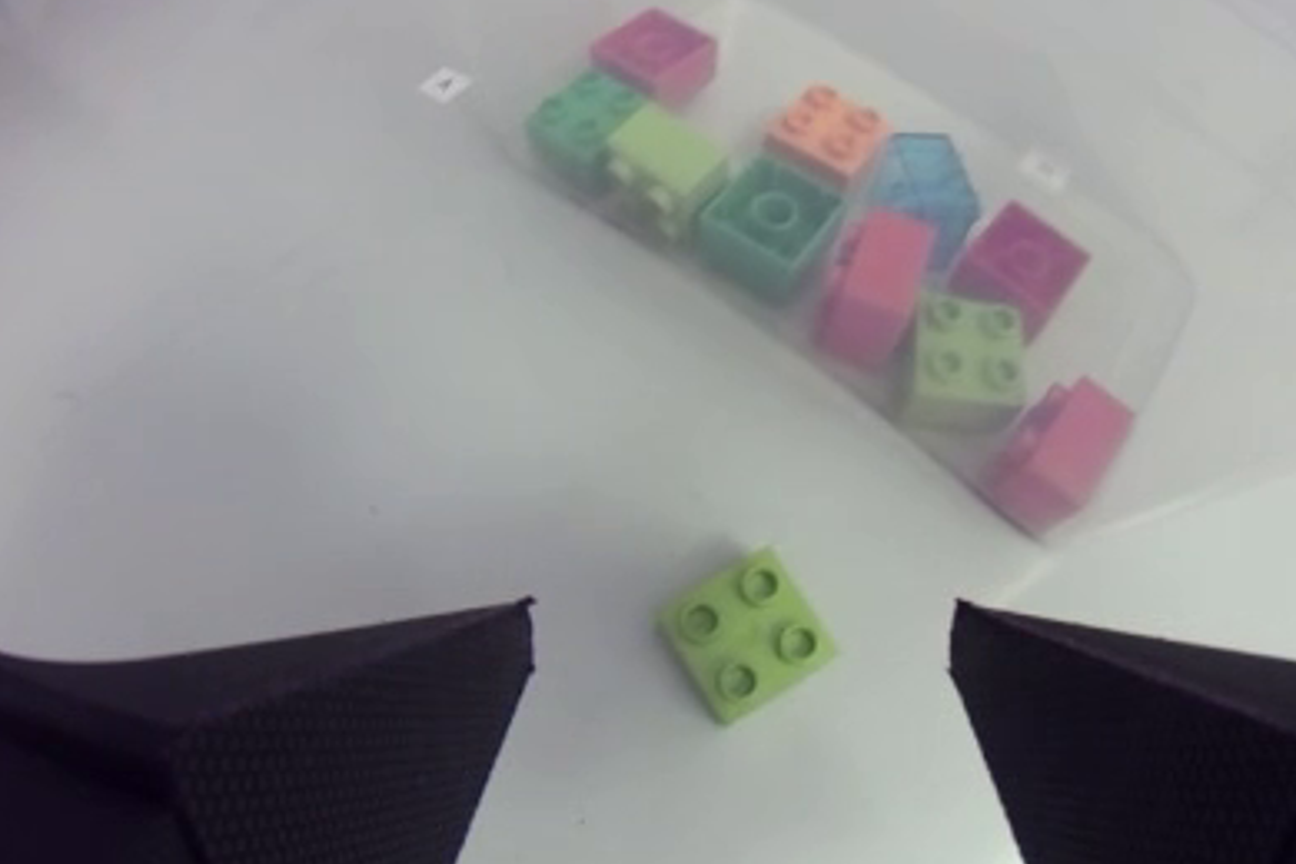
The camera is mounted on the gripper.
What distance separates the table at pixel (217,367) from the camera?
Approximately 20.2 cm.

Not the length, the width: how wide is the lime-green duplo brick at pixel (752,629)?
Approximately 3.1 cm.

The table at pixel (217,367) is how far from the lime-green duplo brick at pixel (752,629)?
Approximately 18.9 cm.

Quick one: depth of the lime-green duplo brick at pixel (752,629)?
Approximately 16.9 cm.

